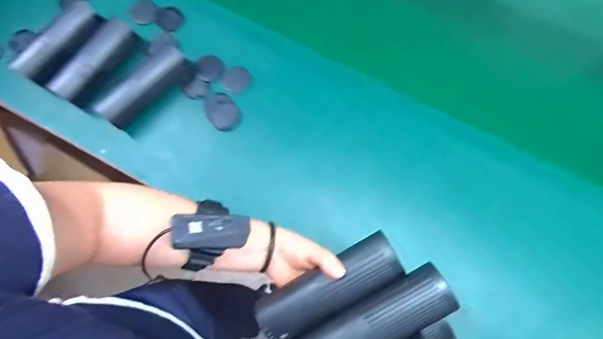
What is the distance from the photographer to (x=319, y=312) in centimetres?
38.1

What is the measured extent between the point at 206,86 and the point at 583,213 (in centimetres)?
84.7

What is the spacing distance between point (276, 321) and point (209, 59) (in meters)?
0.48

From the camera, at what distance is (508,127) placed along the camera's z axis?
2.881 feet

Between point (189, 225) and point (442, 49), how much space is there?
76.4 cm

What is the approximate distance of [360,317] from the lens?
0.36 meters

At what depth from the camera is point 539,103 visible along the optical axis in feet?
2.80

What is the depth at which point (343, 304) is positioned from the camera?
0.38 m

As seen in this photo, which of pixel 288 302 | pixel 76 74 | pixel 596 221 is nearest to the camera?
pixel 288 302

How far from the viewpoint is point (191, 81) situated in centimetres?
66.9

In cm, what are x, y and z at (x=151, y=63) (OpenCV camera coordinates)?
(-24.6, -17.4, 63.3)

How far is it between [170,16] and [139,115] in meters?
0.20

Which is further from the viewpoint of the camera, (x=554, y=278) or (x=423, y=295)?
(x=554, y=278)

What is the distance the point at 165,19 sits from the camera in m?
0.72

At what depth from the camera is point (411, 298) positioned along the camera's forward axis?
1.164 feet

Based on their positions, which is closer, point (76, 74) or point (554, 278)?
point (76, 74)

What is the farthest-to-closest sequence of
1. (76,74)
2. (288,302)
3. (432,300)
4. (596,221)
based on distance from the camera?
(596,221) → (76,74) → (288,302) → (432,300)

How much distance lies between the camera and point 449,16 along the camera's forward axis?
845 mm

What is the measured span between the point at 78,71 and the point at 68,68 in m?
0.01

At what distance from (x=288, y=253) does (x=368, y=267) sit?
98 mm

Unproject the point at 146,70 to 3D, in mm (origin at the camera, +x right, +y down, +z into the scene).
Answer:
(-255, -162, 632)

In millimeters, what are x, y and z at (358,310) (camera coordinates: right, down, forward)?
(59, 146, 369)
